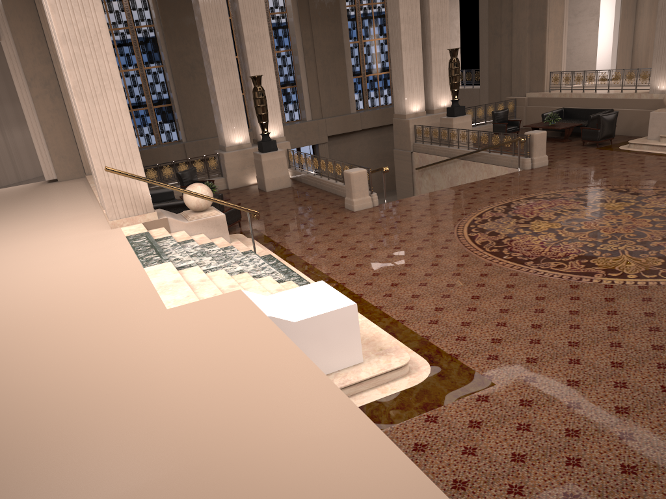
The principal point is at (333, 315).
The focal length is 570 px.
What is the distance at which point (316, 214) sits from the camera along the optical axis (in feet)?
40.2

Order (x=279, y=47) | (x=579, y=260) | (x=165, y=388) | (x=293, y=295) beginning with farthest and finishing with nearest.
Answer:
(x=279, y=47) → (x=579, y=260) → (x=293, y=295) → (x=165, y=388)

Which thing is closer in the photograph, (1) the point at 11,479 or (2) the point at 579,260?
(1) the point at 11,479

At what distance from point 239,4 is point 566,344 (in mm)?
12890

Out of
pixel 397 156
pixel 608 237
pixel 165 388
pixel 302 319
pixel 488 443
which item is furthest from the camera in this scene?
pixel 397 156

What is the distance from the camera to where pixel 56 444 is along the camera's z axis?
3734mm

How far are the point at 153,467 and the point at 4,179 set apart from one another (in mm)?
20479

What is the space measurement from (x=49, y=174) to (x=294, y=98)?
12.0 metres

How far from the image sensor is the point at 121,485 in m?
3.28

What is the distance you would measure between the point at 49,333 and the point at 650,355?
5.83 metres

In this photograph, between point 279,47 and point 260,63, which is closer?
point 260,63

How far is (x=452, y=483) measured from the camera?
435 centimetres

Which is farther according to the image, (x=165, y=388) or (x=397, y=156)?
(x=397, y=156)

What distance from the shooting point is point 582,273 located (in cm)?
770

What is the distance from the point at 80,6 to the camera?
7.90 metres

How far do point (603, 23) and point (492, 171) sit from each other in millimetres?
10309

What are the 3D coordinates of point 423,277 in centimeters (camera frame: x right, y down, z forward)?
(131, -55, 825)

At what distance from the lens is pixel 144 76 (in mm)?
20825

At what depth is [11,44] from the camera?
12962 millimetres

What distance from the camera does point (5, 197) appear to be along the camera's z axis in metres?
13.0

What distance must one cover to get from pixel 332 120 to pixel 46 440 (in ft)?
70.8

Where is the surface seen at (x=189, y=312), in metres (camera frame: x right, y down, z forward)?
(-1.38, -0.02, 5.51)

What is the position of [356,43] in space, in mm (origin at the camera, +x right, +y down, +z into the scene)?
(959, -11283, 23803)
